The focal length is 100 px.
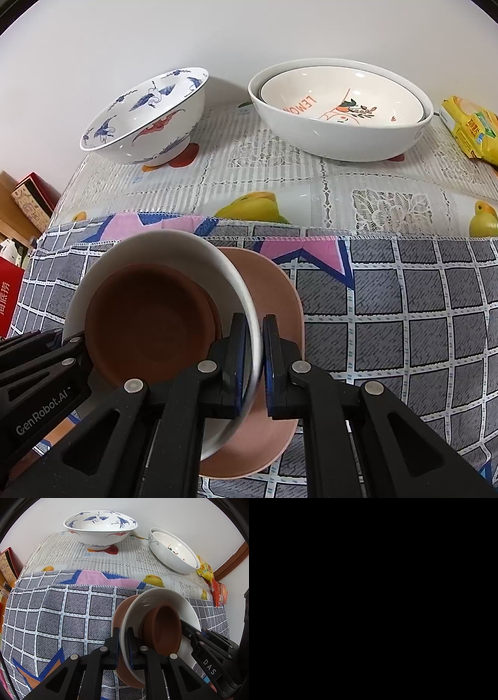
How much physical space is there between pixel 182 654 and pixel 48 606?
0.735ft

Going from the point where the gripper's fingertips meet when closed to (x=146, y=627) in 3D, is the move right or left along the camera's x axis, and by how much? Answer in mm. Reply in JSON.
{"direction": "right", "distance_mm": 24}

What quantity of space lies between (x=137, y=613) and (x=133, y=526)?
216mm

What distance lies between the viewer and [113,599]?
16.3 cm

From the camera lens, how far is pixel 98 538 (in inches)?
5.64

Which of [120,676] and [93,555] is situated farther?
[93,555]

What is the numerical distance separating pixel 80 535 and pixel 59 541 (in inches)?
5.66

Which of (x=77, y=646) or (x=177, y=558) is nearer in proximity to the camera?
(x=77, y=646)

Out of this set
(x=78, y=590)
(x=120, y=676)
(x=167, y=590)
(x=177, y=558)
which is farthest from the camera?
(x=177, y=558)

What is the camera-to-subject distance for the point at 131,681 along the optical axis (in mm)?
93

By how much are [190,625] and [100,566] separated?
205 mm

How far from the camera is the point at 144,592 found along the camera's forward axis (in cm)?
10.1

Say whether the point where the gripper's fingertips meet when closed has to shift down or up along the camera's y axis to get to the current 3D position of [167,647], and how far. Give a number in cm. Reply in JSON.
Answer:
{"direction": "down", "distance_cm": 2.1}

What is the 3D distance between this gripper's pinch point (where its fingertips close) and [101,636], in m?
0.039

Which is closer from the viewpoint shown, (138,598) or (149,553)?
(138,598)

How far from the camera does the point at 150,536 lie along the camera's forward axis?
0.200 m

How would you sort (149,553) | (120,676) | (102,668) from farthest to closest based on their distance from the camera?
(149,553) → (120,676) → (102,668)

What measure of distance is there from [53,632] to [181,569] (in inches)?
12.38

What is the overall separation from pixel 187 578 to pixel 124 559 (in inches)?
8.63

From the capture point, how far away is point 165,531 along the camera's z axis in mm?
247

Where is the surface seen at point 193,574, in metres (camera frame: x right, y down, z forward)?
(0.285, -0.130, 0.295)

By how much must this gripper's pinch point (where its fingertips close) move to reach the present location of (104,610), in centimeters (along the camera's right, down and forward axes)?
(-3.1, -2.9, 2.5)

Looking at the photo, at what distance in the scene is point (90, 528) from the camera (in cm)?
20.5

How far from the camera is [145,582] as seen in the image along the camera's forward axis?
194 millimetres

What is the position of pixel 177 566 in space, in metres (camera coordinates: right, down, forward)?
(0.143, -0.104, 0.205)

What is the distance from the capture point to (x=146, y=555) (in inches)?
9.73

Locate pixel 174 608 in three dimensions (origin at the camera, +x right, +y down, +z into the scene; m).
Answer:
(0.070, 0.003, 0.116)
